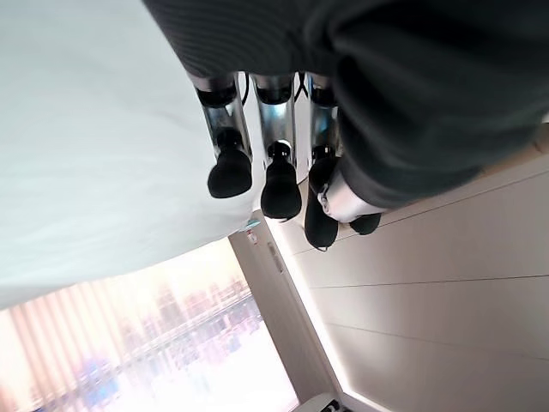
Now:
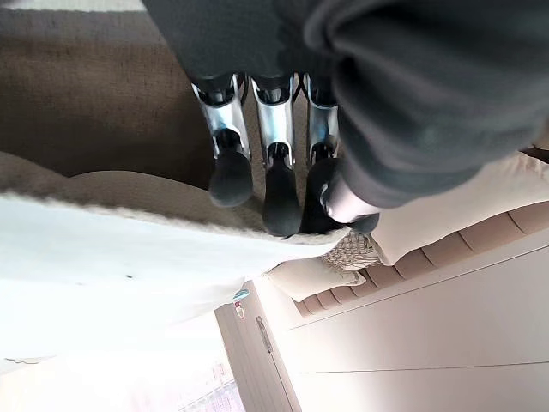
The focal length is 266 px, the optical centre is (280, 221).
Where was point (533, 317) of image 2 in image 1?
[535, 235]
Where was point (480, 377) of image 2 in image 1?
[474, 289]
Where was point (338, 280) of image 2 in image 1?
hidden
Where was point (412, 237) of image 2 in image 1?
hidden
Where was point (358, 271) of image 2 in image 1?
hidden
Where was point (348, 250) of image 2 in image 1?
hidden
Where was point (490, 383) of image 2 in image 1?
[483, 294]
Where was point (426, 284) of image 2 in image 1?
[433, 207]
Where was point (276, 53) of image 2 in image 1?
on the gripper
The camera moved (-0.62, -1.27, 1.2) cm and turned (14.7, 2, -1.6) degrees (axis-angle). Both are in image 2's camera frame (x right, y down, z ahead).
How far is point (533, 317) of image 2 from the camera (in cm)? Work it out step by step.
In image 1: (535, 235)
Lens distortion: small
Corrected for the turn = (535, 235) rotated by (-14.7, -2, 1.6) degrees = (529, 312)
Disparity in y = 312 − 317 = -5 px, too small to triangulate
Depth by eye ≈ 88.6 cm
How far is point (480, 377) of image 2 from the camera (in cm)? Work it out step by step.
In image 1: (474, 289)
Lens distortion: small
Corrected for the turn = (474, 289) rotated by (-14.7, -2, 1.6) degrees = (477, 372)
Disparity in y = 372 − 377 = -5 px, too small to triangulate
Depth by eye ≈ 99.4 cm
